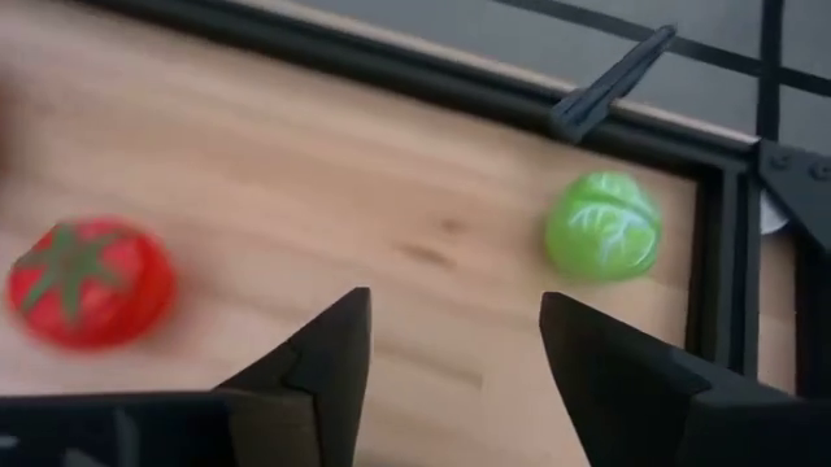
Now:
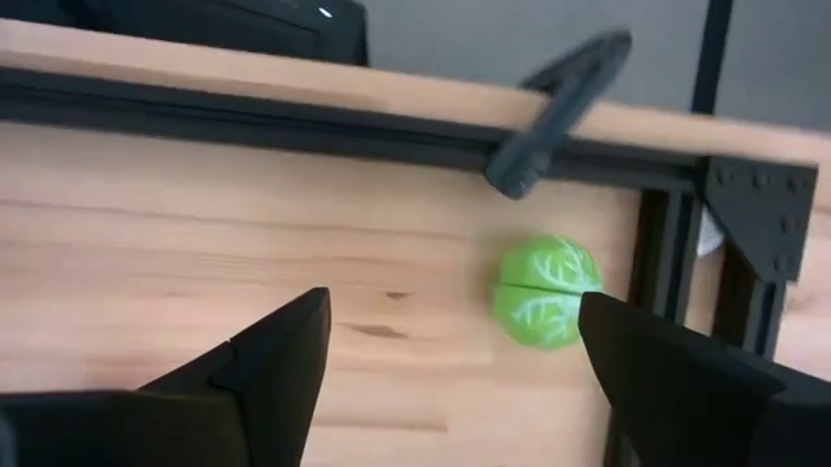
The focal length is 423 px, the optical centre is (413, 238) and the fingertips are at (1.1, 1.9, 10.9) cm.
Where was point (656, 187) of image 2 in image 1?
[710, 162]
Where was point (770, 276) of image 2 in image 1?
out of view
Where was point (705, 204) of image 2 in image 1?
[763, 185]
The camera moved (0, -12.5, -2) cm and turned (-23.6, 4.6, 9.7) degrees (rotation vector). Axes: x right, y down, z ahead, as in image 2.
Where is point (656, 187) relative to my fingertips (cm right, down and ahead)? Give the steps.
Match in image 1: (710, 162)
Lens distortion: small
With the camera's turn undone = (710, 162) rotated by (23.6, -4.6, -9.7) degrees = (681, -92)
Shift in y = -92 - 187 = -279 px
Pixels from centre = -92 - 238 = -330 px
Depth = (focal length * move down - pixels from centre * move ahead) / shift = (423 * (-12.5) - (-330) * (-2)) / (-279) = (-5287.5 - 660) / (-279) = -5947.5 / (-279) = 21.3 cm
Right of the camera = (x - centre x) * depth / focal length = (656 - 413) * 21.3 / 423 = 12.2 cm
Down from the camera = (y - centre y) * depth / focal length = (187 - 238) * 21.3 / 423 = -2.6 cm
From the fingertips = (right, down, depth) - fingertips = (12.2, -2.6, 21.3) - (1.1, 1.9, 10.9) = (11.1, -4.5, 10.4) cm
If I closed now, would that point be between the fingertips? no
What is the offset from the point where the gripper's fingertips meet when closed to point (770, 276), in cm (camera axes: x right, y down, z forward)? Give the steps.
Match in image 1: out of view, so can't triangulate
Depth by eye ~ 21.8 cm
Right of the camera ~ 18.7 cm
Down from the camera ~ 2.0 cm
From the fingertips = (right, down, depth) - fingertips = (18.7, 2.0, 21.8) - (1.1, 1.9, 10.9) = (17.6, 0.1, 10.9) cm
If I closed now, would that point be between the fingertips? no
